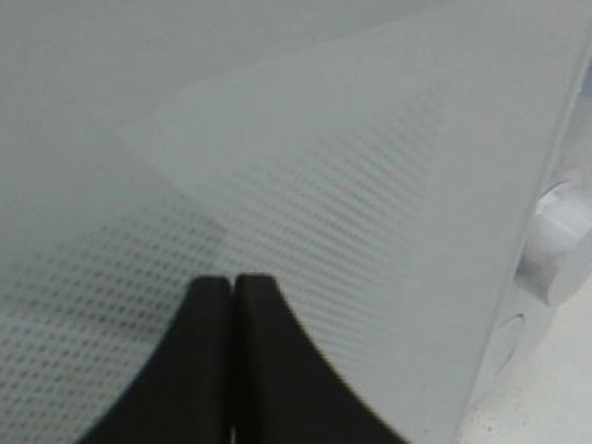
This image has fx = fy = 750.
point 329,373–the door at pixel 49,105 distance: 2 inches.
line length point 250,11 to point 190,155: 1 inch.
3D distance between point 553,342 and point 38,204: 13 inches.
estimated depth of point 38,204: 4 inches.
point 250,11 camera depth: 4 inches.
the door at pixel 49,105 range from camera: 4 inches.
